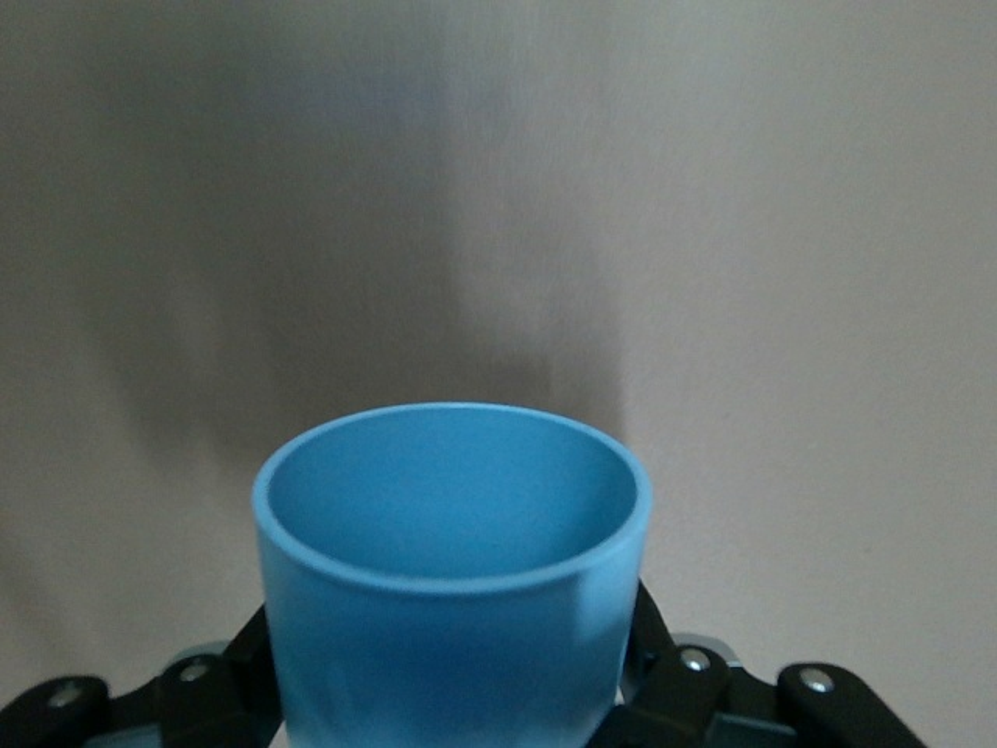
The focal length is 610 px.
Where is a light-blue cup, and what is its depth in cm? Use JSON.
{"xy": [452, 546], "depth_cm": 16.3}
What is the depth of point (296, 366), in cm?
17.0
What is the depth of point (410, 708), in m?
0.100
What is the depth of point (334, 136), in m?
0.167
